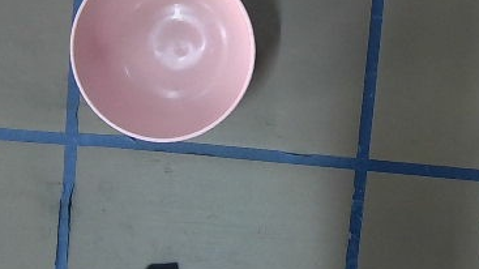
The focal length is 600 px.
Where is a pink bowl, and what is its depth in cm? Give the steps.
Location: (162, 35)
Endpoints: (71, 49), (253, 49)
Apparent size = 253 - 71 = 182 px
True size ≈ 13.3 cm
Depth = focal length · true size / apparent size = 600 · 13.3 / 182 = 43.8 cm
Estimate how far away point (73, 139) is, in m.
0.495
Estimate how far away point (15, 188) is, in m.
0.498
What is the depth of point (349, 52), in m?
0.490
